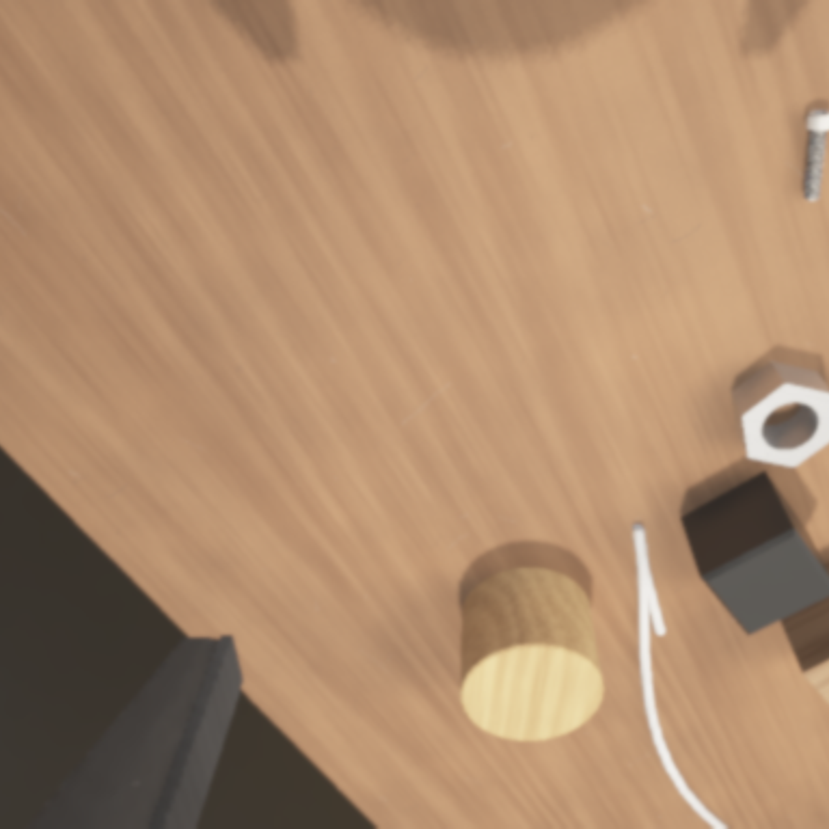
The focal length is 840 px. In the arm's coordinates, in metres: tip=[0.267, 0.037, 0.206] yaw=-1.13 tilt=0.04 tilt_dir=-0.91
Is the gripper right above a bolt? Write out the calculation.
Bolt: pixel (817, 152)
Going straight down, the gripper lands at: (521, 279)
Offset right in the image ≈ 0.073 m
Offset up in the image ≈ 0.035 m
Image right, in the arm's axes = (cos(yaw), sin(yaw)) = (cos(-1.13), sin(-1.13)) = (0.427, -0.904)
Image up, in the arm's axes = (-sin(yaw), cos(yaw)) = (0.904, 0.427)
Move = offset right × image right + offset up × image up = 0.073 × (0.427, -0.904) + 0.035 × (0.904, 0.427) = (0.063, -0.051) m
Target = tip + move = (0.267, 0.037) + (0.063, -0.051) = (0.330, -0.014) m
Distance to move = √(0.063² + (-0.051)²) = 0.081 m
Lined up (within 0.02 m)? 0.081 ≥ 0.02, so no
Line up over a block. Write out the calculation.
Block: pixel (756, 553)
Going straight down, the gripper lands at: (521, 279)
Offset right in the image ≈ 0.067 m
Offset up in the image ≈ -0.073 m
Image right, in the arm's axes = (cos(yaw), sin(yaw)) = (cos(-1.13), sin(-1.13)) = (0.427, -0.904)
Image up, in the arm's axes = (-sin(yaw), cos(yaw)) = (0.904, 0.427)
Move = offset right × image right + offset up × image up = 0.067 × (0.427, -0.904) + (-0.073) × (0.904, 0.427) = (-0.037, -0.092) m
Target = tip + move = (0.267, 0.037) + (-0.037, -0.092) = (0.230, -0.055) m
Distance to move = √((-0.037)² + (-0.092)²) = 0.099 m
Already lined up (within 0.02 m)? 0.099 ≥ 0.02, so no
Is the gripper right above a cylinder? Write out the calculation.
Cylinder: pixel (529, 655)
Going straight down, the gripper lands at: (521, 279)
Offset right in the image ≈ 0.002 m
Offset up in the image ≈ -0.108 m
Image right, in the arm's axes = (cos(yaw), sin(yaw)) = (cos(-1.13), sin(-1.13)) = (0.427, -0.904)
Image up, in the arm's axes = (-sin(yaw), cos(yaw)) = (0.904, 0.427)
Move = offset right × image right + offset up × image up = 0.002 × (0.427, -0.904) + (-0.108) × (0.904, 0.427) = (-0.097, -0.048) m
Target = tip + move = (0.267, 0.037) + (-0.097, -0.048) = (0.170, -0.011) m
Distance to move = √((-0.097)² + (-0.048)²) = 0.108 m
Lined up (within 0.02 m)? 0.108 ≥ 0.02, so no
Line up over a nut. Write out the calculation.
Nut: pixel (797, 428)
Going straight down, the gripper lands at: (521, 279)
Offset right in the image ≈ 0.083 m
Offset up in the image ≈ -0.047 m
Image right, in the arm's axes = (cos(yaw), sin(yaw)) = (cos(-1.13), sin(-1.13)) = (0.427, -0.904)
Image up, in the arm's axes = (-sin(yaw), cos(yaw)) = (0.904, 0.427)
Move = offset right × image right + offset up × image up = 0.083 × (0.427, -0.904) + (-0.047) × (0.904, 0.427) = (-0.007, -0.095) m
Target = tip + move = (0.267, 0.037) + (-0.007, -0.095) = (0.260, -0.058) m
Distance to move = √((-0.007)² + (-0.095)²) = 0.095 m
Already lined up (within 0.02 m)? 0.095 ≥ 0.02, so no
